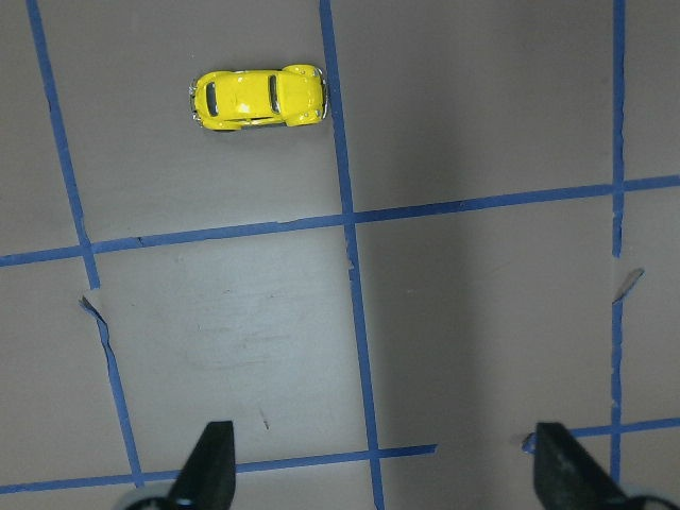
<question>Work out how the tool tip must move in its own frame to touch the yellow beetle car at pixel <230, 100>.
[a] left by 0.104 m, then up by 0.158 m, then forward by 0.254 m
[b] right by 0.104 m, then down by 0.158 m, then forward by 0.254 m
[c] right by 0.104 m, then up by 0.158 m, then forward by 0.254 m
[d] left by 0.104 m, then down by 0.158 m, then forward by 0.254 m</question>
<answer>[a]</answer>
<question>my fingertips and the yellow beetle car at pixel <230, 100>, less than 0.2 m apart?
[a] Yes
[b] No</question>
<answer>[b]</answer>
